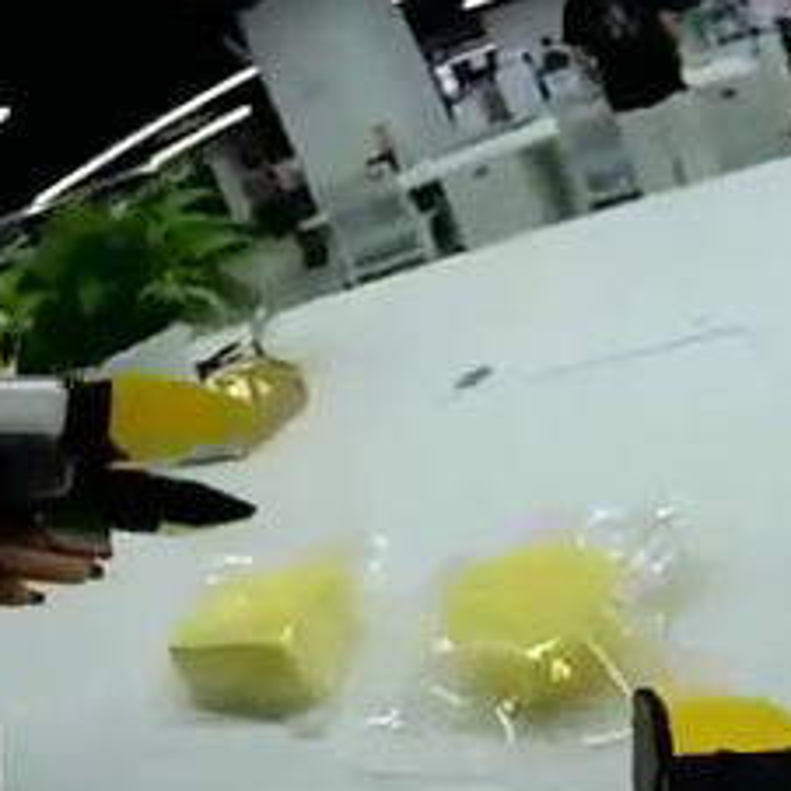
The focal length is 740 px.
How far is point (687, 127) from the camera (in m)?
2.481
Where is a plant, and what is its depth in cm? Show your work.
Position in the image: (124, 267)
Edge pixels: (95, 201), (147, 335)
Apparent size = sqrt((147 - 95)^2 + (335 - 201)^2) = 144 px
Real size: about 18.0 cm
Depth = focal length * real size / apparent size = 740 * 18.0 / 144 = 92.5 cm
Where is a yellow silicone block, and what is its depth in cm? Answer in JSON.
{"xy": [264, 649], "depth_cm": 34.6}
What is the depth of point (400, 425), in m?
0.656
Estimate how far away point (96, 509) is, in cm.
29.9
